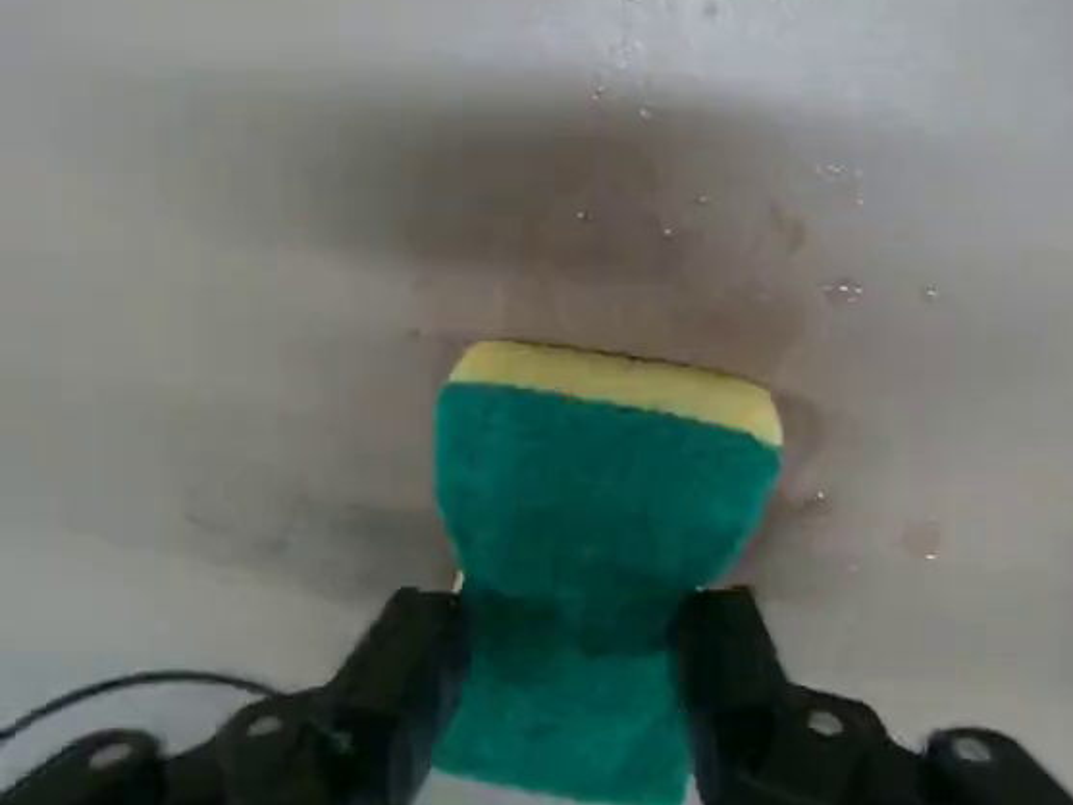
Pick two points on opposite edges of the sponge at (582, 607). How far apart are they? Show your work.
True size ≈ 10.2 cm
Edge pixels: (556, 795), (619, 356)
Size in pixels = √((619 − 556)² + (795 − 356)²) = 443 px
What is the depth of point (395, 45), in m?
0.144
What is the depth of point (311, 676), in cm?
20.3
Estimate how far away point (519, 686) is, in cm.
16.1
